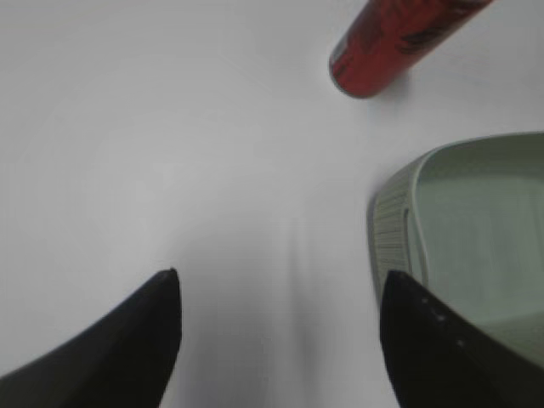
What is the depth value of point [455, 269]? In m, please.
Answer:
0.339 m
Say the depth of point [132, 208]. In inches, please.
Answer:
11.9 in
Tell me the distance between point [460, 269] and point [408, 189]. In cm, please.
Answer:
12.7 cm
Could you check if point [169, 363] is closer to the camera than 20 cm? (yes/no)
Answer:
yes
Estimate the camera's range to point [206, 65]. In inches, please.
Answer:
12.9 in
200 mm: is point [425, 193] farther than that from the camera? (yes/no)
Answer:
yes
